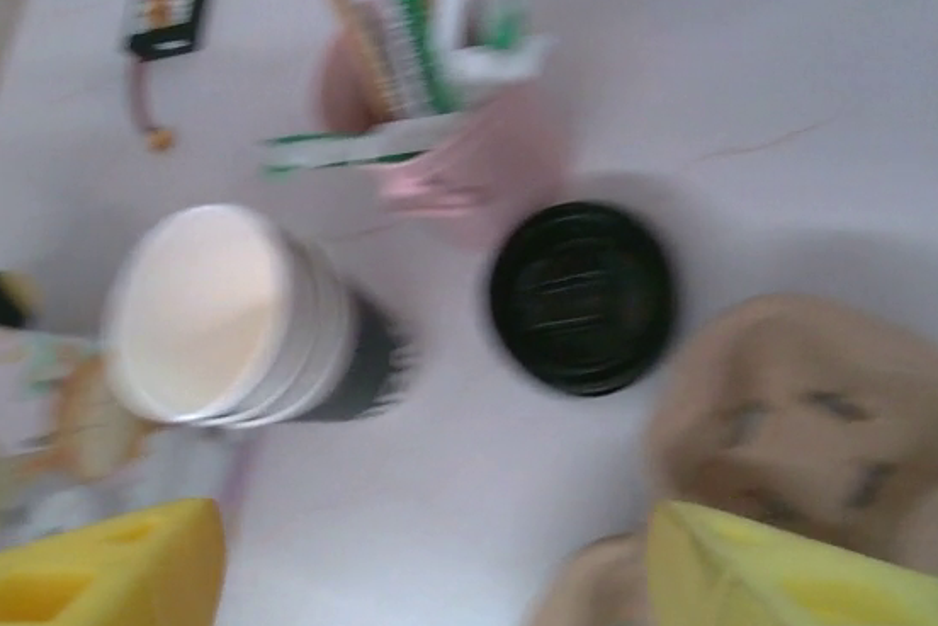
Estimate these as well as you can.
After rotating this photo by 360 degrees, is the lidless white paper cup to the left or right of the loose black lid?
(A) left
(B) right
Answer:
A
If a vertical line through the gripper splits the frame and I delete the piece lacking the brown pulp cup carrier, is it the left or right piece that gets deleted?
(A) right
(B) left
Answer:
B
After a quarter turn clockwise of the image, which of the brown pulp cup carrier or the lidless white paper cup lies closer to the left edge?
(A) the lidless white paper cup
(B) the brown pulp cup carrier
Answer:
B
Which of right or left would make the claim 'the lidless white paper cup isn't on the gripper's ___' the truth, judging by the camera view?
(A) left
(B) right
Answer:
B
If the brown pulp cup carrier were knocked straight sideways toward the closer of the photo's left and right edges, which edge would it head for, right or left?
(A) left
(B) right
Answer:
B
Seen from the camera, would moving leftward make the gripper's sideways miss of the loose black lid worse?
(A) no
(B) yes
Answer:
B
